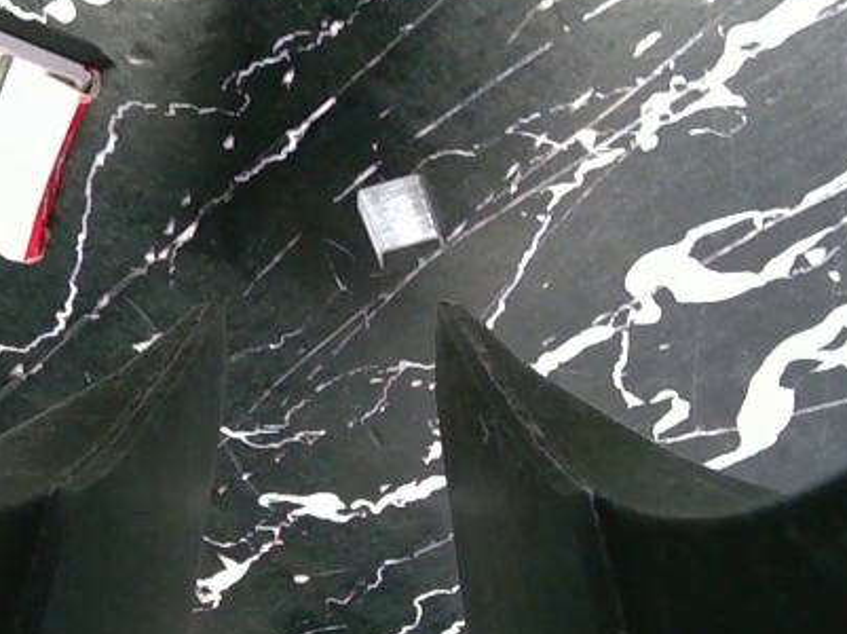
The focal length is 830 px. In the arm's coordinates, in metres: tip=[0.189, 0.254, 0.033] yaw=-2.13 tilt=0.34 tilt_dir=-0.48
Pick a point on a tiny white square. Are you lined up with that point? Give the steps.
Tiny white square: pixel (393, 210)
Spot straight below the gripper: (332, 264)
Gap right in the picture ≈ 0.012 m
Gap up in the picture ≈ 0.012 m
Picture right, in the arm's axes = (cos(yaw), sin(yaw)) = (cos(-2.13), sin(-2.13)) = (-0.531, -0.848)
Picture up, in the arm's axes = (-sin(yaw), cos(yaw)) = (0.848, -0.531)
Move = gap right × picture right + gap up × picture up = 0.012 × (-0.531, -0.848) + 0.012 × (0.848, -0.531) = (0.004, -0.017) m
Goal = tip + move = (0.189, 0.254) + (0.004, -0.017) = (0.193, 0.237) m
Length of the move = √(0.004² + (-0.017)²) = 0.017 m
Lined up (within 0.02 m)? 0.017 < 0.02, so yes
